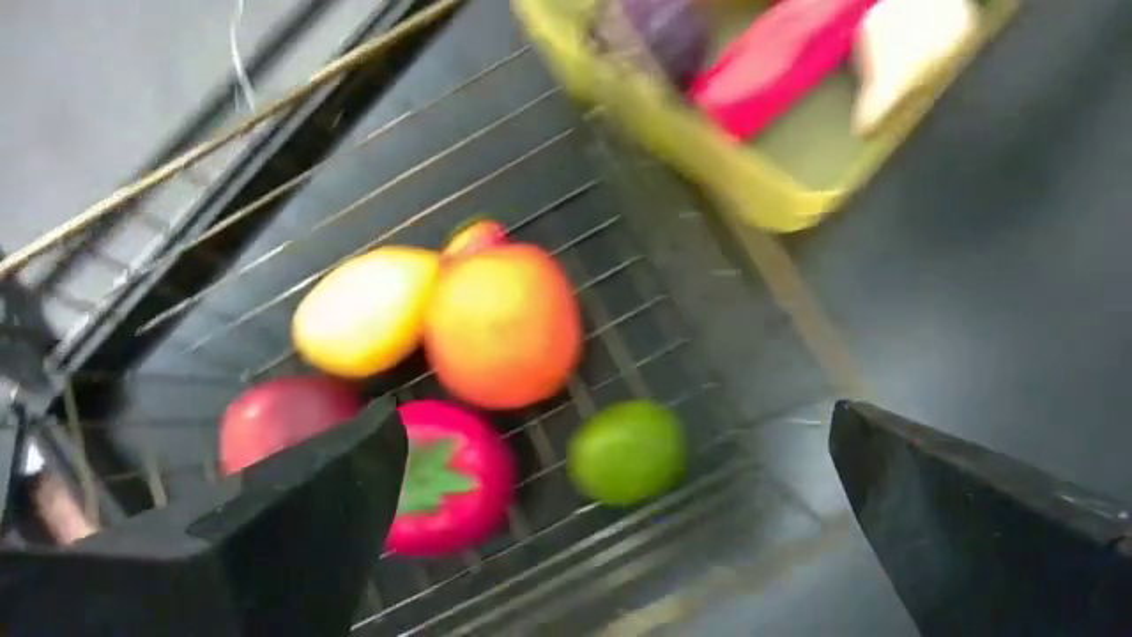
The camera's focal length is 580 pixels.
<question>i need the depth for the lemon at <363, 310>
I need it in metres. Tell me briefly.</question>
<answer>Along the camera's viewing axis, the lemon at <363, 310> is 0.267 m out.</answer>
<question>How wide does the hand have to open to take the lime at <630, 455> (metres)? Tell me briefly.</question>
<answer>Width-wise, the lime at <630, 455> comes in at 0.054 m.</answer>
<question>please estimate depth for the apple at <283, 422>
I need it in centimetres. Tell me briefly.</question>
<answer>In camera coordinates, the apple at <283, 422> has a depth of 25.0 cm.</answer>
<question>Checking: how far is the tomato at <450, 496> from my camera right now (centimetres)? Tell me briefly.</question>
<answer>The depth of the tomato at <450, 496> is 23.8 cm.</answer>
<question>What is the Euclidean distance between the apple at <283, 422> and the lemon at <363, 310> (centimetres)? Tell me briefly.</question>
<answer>Measured point to point, the apple at <283, 422> and the lemon at <363, 310> are 6.0 cm apart.</answer>
